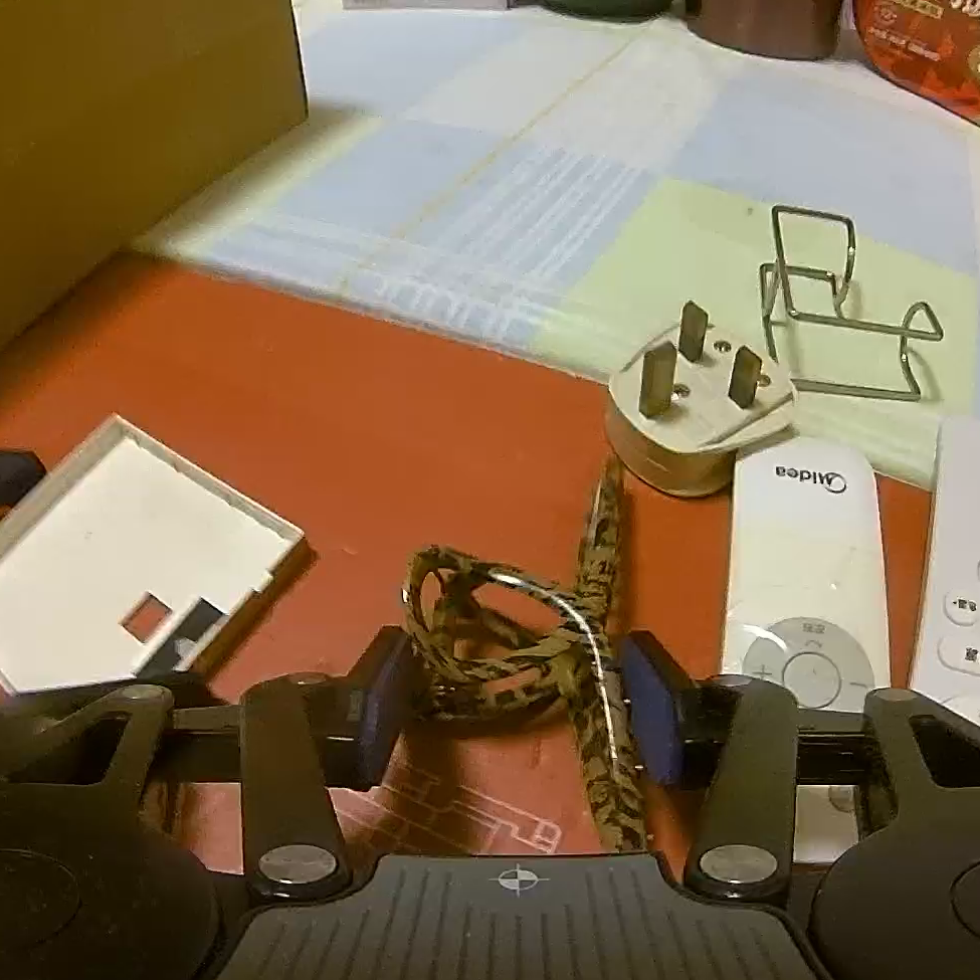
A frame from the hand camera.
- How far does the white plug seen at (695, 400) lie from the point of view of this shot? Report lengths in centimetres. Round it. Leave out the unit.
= 20
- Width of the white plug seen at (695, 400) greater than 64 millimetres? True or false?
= False
